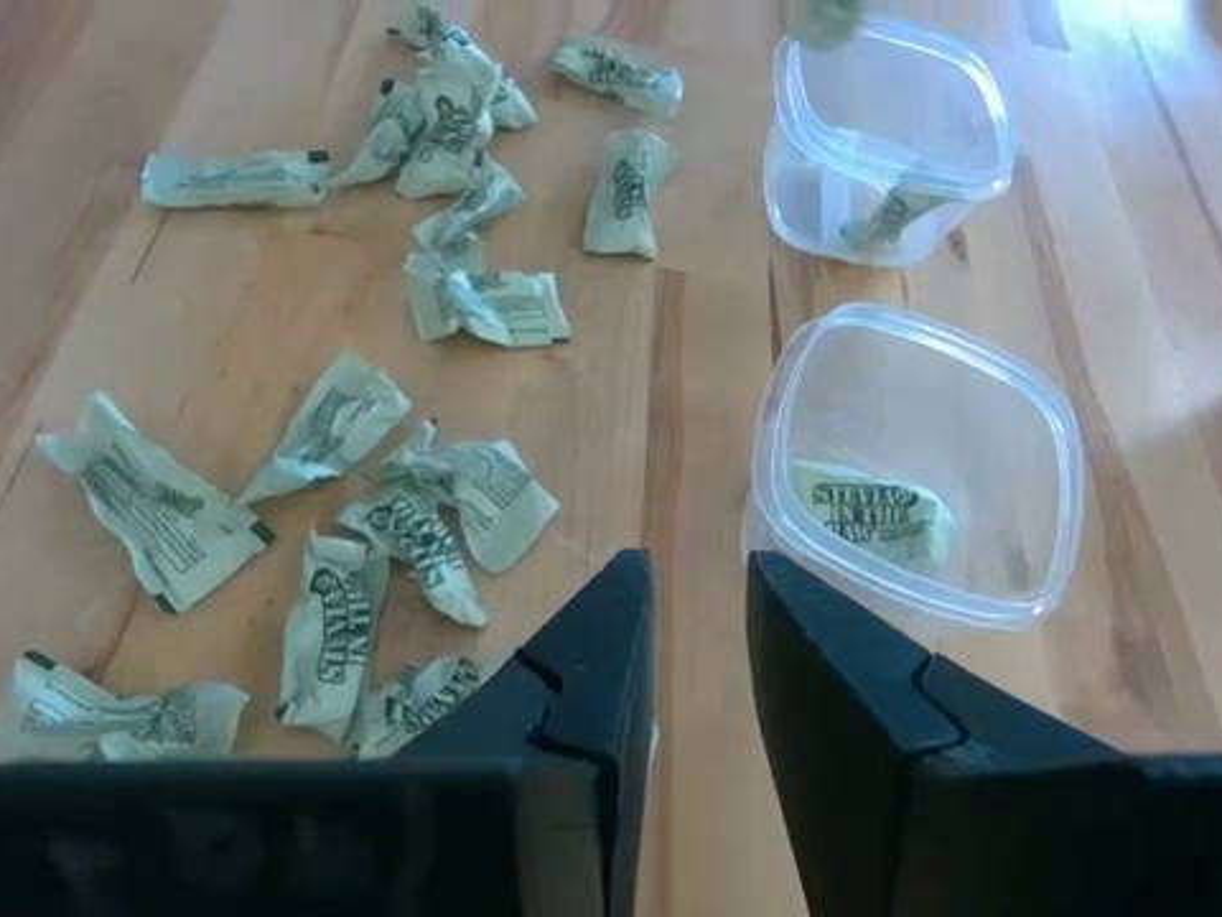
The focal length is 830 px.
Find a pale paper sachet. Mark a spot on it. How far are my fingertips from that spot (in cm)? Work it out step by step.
Where the fingertips would meet: pixel (721, 596), depth ≈ 10.9 cm
Pale paper sachet: pixel (189, 533), depth ≈ 21.8 cm
Ahead = object depth − fingertip depth = 21.8 − 10.9 = 10.9 cm
Right of the fingertips ≈ -12.9 cm
Down from the fingertips ≈ 0.2 cm
Straight-line distance = √(ahead² + right² + down²) = √(10.9² + (-12.9)² + 0.2²) = 16.9 cm
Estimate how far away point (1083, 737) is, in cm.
6.2
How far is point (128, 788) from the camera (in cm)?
3.5
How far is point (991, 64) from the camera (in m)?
0.417
